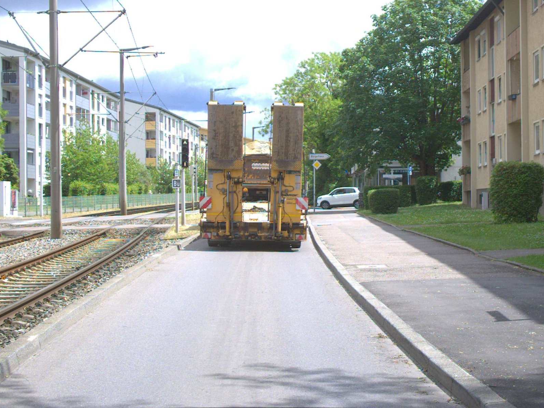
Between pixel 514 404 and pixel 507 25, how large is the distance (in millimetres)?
49226

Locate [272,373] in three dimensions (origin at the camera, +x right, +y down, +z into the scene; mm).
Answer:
(4, 1368, 9471)

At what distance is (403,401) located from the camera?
823 centimetres

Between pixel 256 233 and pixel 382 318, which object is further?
pixel 256 233

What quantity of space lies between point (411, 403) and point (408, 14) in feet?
210

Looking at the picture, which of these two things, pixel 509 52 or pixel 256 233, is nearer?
pixel 256 233

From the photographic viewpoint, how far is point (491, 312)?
12.6 meters

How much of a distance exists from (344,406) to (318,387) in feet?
2.40

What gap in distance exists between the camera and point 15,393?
8.26 m

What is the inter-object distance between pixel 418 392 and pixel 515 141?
150ft

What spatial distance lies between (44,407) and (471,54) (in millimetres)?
60241

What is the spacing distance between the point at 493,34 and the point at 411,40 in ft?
34.2

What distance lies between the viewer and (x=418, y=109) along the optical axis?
222ft

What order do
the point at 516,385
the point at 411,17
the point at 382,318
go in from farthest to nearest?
the point at 411,17, the point at 382,318, the point at 516,385

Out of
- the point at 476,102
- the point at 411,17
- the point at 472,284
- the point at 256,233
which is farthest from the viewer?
the point at 411,17

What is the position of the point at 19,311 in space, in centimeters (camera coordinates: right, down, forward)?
(-305, 129, 1404)

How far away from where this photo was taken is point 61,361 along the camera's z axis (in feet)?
31.9

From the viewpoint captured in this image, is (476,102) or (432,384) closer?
(432,384)

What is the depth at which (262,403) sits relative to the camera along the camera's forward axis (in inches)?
318

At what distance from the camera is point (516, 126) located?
50.7 metres

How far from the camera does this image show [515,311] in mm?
12744

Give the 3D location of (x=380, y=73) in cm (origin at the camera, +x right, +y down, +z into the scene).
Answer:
(642, -767, 6899)

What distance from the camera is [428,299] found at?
14452 millimetres
